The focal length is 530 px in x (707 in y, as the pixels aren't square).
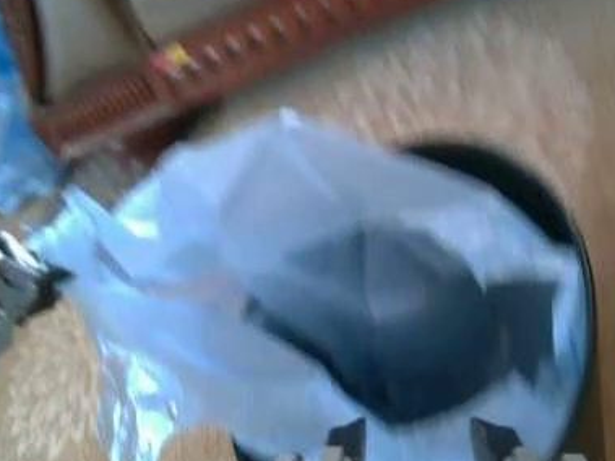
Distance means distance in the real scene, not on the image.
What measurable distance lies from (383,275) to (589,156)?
0.406 meters

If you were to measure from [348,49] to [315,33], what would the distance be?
0.472 feet

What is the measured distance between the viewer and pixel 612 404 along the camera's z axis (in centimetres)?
45.4

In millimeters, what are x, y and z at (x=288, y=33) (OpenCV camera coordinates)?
(-26, -228, 846)

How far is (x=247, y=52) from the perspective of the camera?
873 mm

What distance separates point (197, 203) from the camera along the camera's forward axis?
33.3 centimetres

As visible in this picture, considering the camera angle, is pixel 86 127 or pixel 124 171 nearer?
pixel 86 127

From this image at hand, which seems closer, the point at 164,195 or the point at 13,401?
the point at 164,195

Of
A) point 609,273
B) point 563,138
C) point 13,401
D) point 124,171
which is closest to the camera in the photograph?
point 609,273

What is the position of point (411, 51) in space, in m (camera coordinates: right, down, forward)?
(0.175, -0.224, 0.880)

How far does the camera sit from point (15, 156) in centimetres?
114.7

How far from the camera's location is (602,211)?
558 millimetres

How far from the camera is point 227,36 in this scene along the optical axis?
2.843 feet

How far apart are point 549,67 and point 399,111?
223 millimetres

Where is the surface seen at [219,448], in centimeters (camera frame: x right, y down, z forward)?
(-10.3, 19.8, 64.9)

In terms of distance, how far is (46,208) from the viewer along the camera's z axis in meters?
1.205

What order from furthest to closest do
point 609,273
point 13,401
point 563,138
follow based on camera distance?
point 13,401
point 563,138
point 609,273

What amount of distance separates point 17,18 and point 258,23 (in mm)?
368

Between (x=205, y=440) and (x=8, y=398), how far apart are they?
1.338 feet

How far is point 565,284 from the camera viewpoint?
0.812 feet

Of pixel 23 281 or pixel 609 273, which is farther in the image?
pixel 609 273

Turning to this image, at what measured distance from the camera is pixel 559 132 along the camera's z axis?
0.647 m

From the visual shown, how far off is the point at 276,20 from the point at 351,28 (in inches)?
4.48
